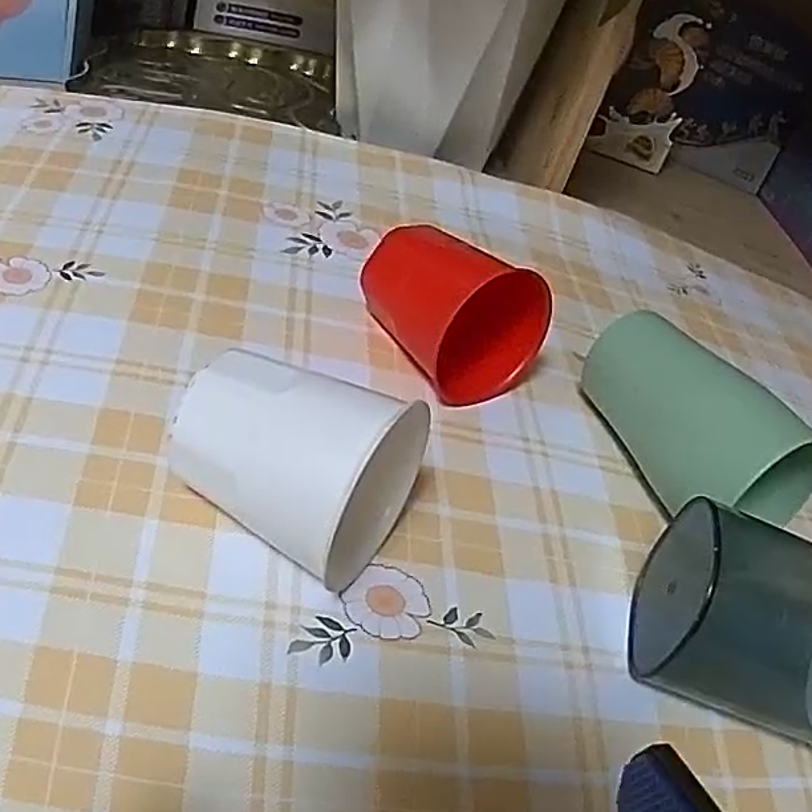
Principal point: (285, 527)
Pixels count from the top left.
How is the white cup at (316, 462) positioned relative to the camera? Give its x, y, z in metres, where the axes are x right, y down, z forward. (0.009, -0.016, 0.229)
